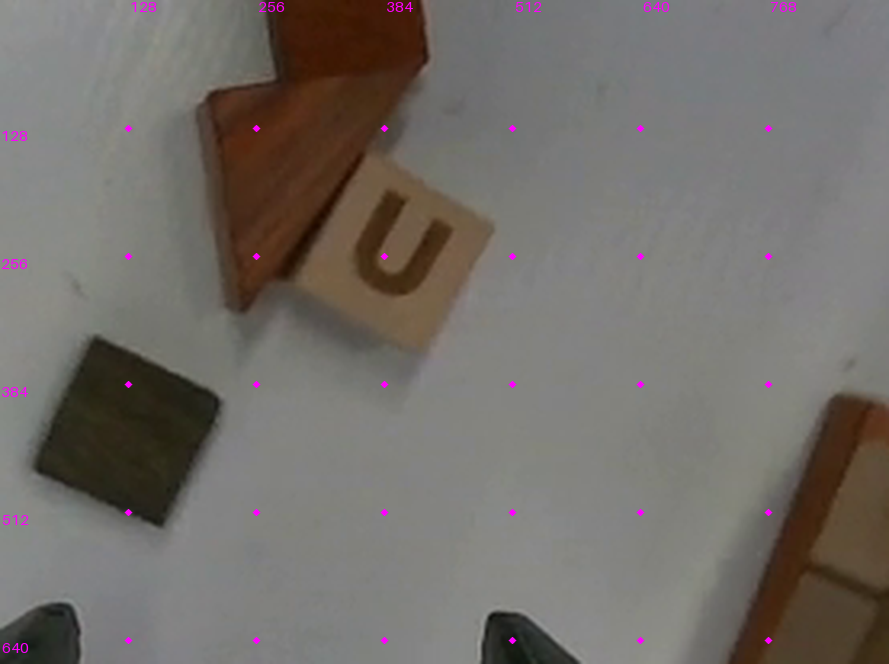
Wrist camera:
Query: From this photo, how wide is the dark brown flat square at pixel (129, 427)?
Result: 3.0 cm
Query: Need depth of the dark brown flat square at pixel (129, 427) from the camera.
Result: 25.5 cm
